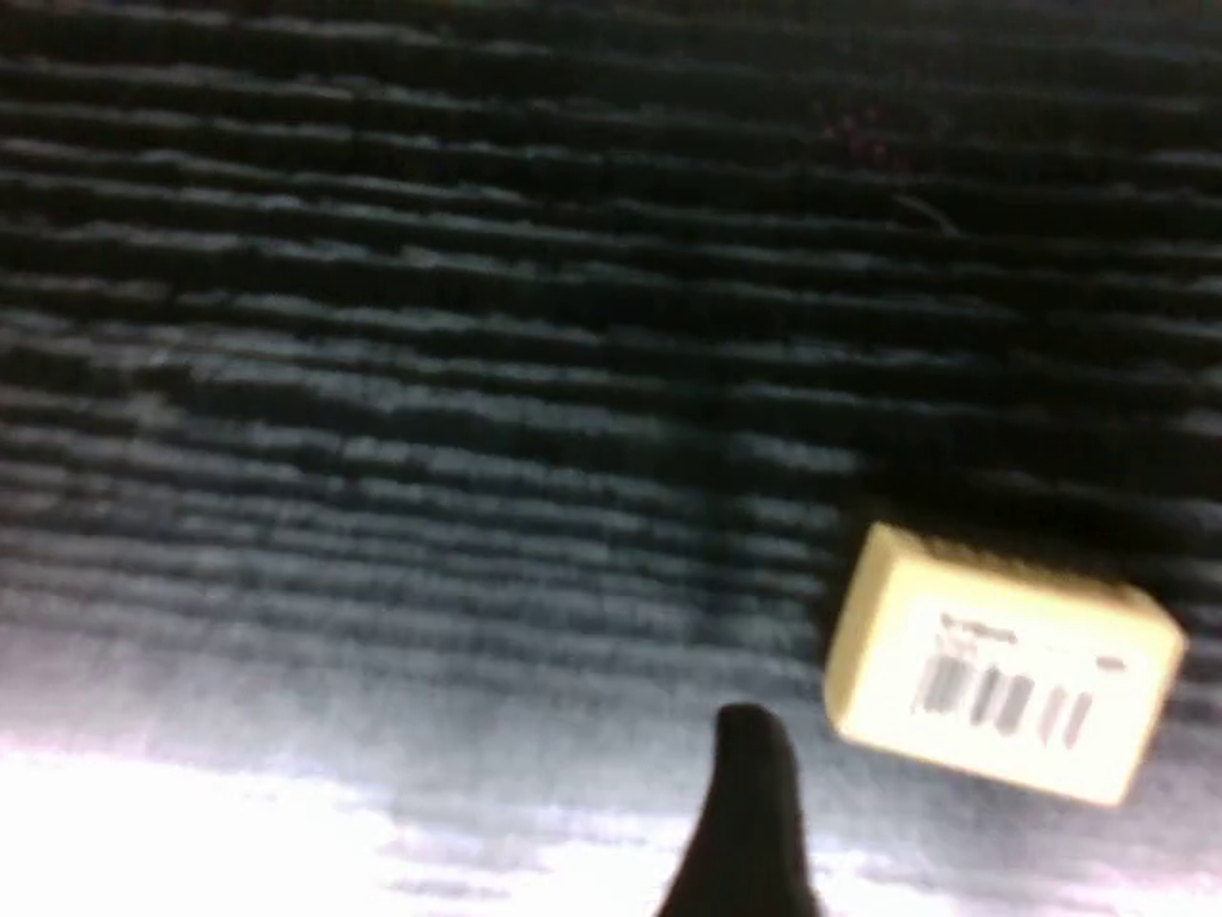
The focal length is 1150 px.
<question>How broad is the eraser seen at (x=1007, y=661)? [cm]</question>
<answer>2.5 cm</answer>
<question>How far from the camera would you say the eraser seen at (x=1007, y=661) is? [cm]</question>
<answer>13.3 cm</answer>
